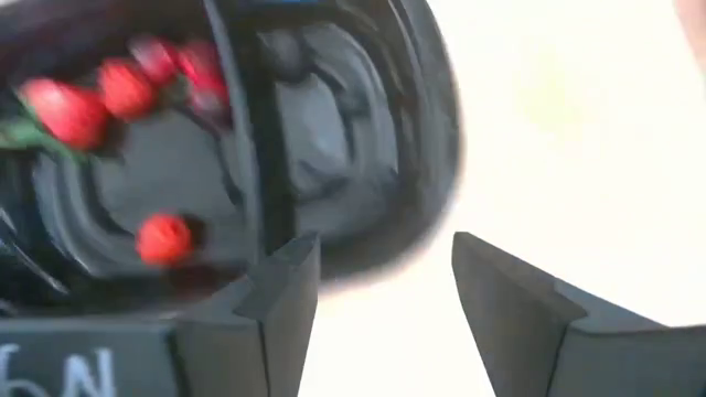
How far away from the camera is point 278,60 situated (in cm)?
18.4

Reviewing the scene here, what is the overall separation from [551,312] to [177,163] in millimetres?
195

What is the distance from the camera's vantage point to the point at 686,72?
0.188m

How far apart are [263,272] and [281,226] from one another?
0.092 metres

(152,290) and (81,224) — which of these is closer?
(152,290)

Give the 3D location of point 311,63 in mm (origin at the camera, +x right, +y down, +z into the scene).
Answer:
(-22, -71, 187)

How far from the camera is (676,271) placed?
184 mm

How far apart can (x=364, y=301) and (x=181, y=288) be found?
92 mm

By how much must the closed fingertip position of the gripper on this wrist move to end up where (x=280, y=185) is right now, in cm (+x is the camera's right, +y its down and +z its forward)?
(-4.6, -2.5, 6.8)

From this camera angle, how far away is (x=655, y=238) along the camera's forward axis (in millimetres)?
185

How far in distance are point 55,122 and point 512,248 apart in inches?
9.46

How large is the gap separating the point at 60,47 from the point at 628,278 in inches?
12.18

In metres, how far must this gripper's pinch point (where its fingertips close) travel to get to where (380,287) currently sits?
0.087

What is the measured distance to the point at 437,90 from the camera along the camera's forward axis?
14.5 cm

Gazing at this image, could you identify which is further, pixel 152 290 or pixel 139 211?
pixel 139 211

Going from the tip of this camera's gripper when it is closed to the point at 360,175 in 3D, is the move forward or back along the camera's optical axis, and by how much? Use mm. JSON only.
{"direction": "forward", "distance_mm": 79}

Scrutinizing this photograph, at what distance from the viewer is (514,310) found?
0.072 m

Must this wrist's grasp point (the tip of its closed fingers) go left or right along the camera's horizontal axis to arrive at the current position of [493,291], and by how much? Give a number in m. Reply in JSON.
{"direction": "right", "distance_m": 0.021}

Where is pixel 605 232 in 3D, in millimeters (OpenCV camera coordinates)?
(132, 17, 186)

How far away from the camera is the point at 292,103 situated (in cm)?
19.2

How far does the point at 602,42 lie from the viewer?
191 millimetres

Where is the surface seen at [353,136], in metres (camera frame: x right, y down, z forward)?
(0.000, -0.033, 0.190)

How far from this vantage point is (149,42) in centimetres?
17.9

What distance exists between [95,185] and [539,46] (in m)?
0.257
